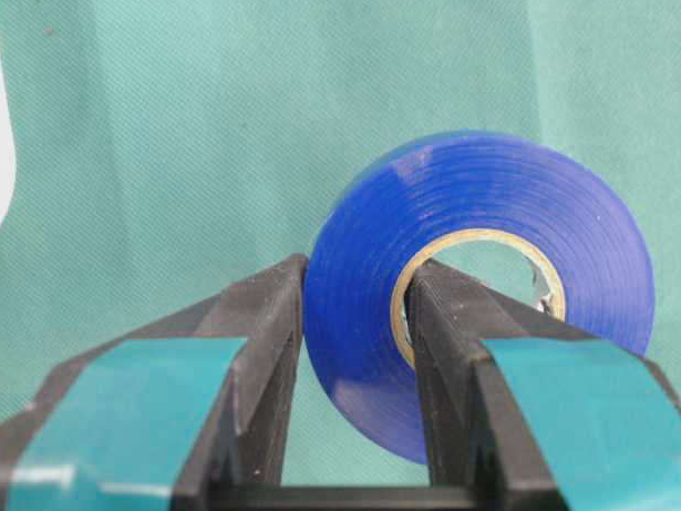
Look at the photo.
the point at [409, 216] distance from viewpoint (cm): 13.9
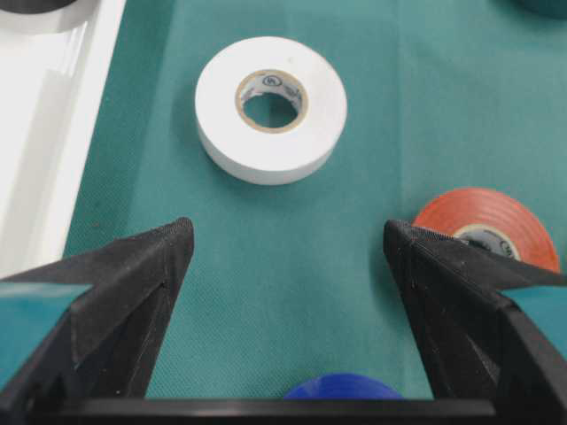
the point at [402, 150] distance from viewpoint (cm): 29.6
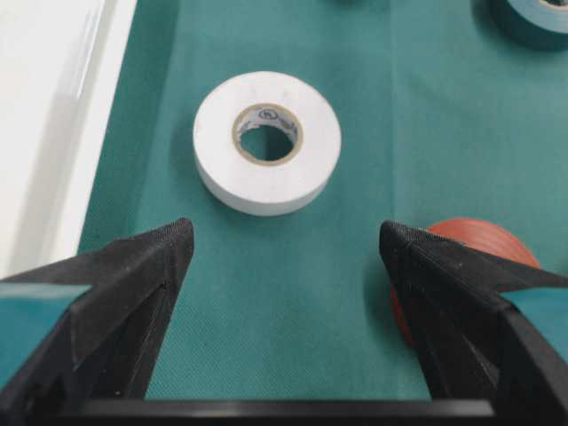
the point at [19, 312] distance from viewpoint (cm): 9.5
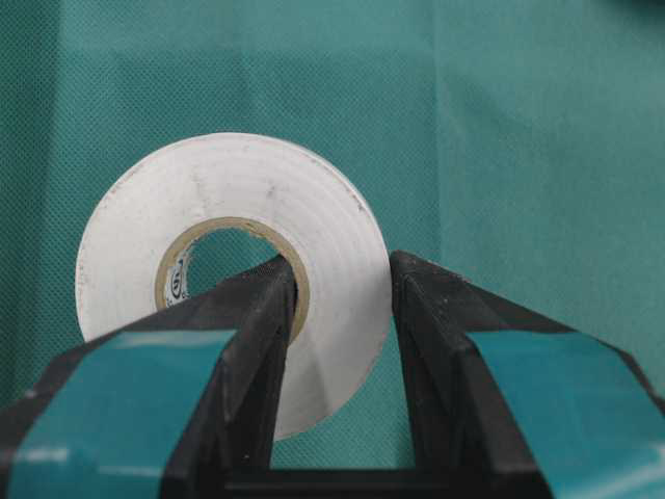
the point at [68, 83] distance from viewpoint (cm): 22.2
